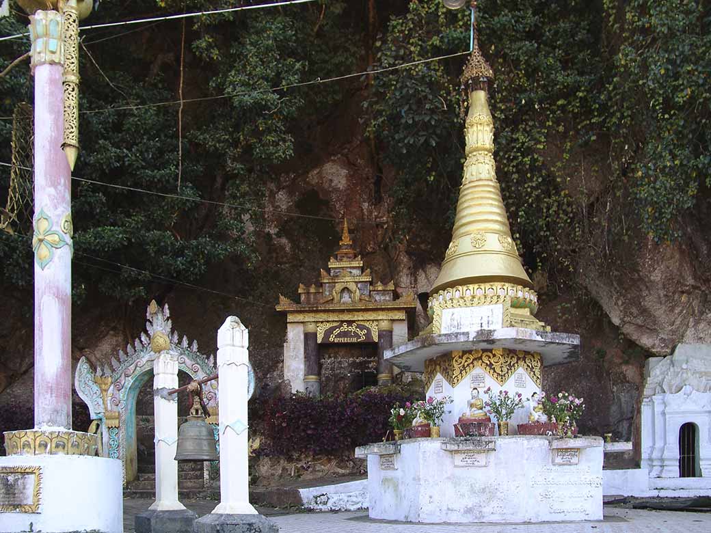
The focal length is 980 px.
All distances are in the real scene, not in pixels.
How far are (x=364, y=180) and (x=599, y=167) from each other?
6.06 metres

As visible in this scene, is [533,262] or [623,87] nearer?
[623,87]

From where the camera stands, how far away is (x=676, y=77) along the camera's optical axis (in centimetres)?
1596

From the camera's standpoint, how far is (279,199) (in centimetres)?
2238

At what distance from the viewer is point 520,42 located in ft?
59.8

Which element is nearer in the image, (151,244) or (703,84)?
(703,84)

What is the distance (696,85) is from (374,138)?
796 cm

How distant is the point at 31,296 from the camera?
19.6 metres

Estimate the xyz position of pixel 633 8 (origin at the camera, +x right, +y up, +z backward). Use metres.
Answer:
(4.77, 4.43, -16.80)

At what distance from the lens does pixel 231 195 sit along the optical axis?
20109mm

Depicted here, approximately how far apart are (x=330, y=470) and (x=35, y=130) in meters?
9.25

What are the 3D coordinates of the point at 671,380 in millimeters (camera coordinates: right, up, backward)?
(5518, -1991, -17125)

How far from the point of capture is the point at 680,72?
15781 millimetres

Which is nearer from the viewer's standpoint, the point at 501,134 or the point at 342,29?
the point at 501,134

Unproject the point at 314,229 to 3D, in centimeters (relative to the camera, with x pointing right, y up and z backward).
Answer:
(-93, 85, -2238)

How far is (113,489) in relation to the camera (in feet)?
32.8

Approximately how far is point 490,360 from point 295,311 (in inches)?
298

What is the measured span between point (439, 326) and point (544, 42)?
25.7 feet

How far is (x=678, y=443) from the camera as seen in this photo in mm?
16484

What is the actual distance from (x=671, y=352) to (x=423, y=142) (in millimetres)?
5967

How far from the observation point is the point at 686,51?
1567cm
